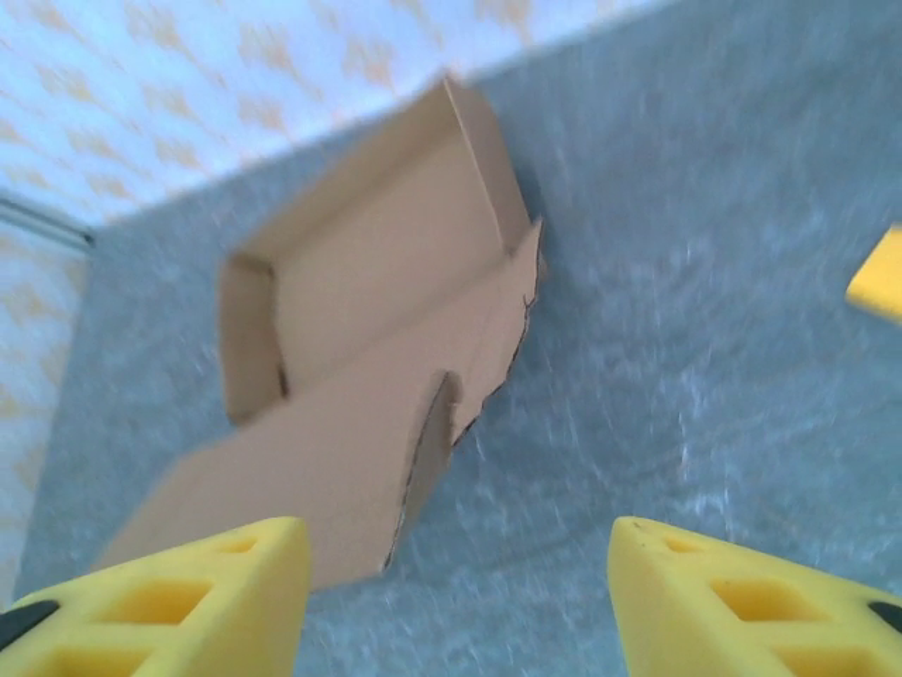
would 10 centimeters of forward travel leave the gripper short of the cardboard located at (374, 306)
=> yes
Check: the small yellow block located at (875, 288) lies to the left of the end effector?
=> no
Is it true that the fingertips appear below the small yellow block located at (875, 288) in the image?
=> yes
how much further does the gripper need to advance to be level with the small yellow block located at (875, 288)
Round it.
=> roughly 0.20 meters
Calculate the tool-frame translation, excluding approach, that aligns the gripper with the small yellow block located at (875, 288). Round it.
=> right 0.22 meters / down 0.03 meters
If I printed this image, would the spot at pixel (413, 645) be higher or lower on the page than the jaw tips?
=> lower
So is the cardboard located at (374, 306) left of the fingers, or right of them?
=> left
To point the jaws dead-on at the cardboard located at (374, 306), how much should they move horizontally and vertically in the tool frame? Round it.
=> left 0.07 meters / down 0.11 meters
